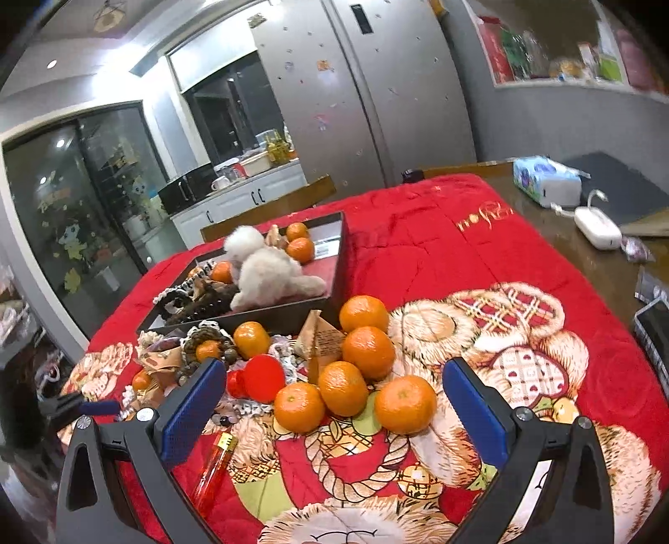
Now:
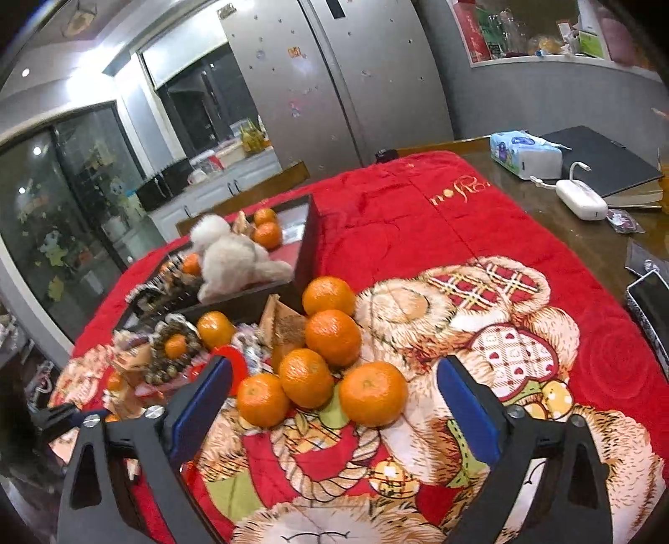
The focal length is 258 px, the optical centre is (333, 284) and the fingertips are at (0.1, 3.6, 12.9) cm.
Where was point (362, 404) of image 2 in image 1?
[397, 413]
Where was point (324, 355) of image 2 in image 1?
[360, 367]
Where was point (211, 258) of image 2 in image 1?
[250, 269]
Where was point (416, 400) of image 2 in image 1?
[443, 411]
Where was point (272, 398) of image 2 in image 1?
[310, 405]
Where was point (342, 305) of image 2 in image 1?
[378, 323]
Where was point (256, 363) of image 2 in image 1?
[292, 373]
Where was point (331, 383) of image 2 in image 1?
[366, 393]
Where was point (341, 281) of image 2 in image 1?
[377, 300]
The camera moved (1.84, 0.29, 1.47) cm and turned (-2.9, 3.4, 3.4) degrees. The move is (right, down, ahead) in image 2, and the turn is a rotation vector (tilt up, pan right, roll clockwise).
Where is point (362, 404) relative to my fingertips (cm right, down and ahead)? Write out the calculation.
In image 1: (397, 413)
Lens distortion: too large to triangulate
Estimated depth ≈ 12.7 cm
Right of the camera ≈ 1.6 cm
Down from the camera ≈ 6.4 cm
Offset = (right, down, depth) − fingertips = (1.6, 6.4, 12.7) − (0.1, 3.6, 12.9) = (1.5, 2.8, -0.2) cm
Between the fingers? no
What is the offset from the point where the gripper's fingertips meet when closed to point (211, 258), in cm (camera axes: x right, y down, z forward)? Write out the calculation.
In image 1: (250, 269)
Lens distortion: too large to triangulate
Estimated depth ≈ 23.5 cm
Right of the camera ≈ -12.1 cm
Down from the camera ≈ -2.5 cm
Offset = (right, down, depth) − fingertips = (-12.1, -2.5, 23.5) − (0.1, 3.6, 12.9) = (-12.2, -6.1, 10.6) cm
Between the fingers? no
